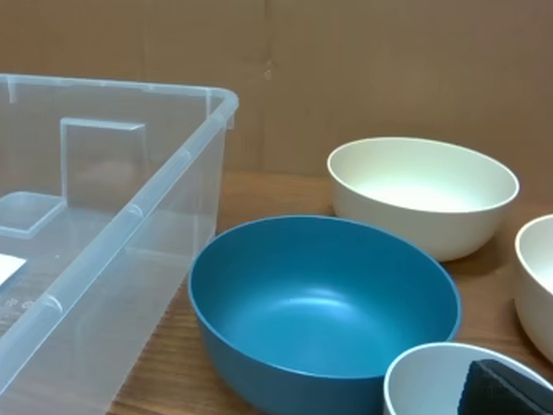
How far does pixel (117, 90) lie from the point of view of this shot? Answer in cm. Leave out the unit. 48.5
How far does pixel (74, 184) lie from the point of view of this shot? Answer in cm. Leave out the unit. 51.7
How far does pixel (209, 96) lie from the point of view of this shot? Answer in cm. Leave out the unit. 47.0
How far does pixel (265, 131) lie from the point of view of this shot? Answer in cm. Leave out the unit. 62.0
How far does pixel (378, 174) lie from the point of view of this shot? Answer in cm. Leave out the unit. 55.7
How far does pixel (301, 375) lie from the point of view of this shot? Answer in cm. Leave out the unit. 26.6
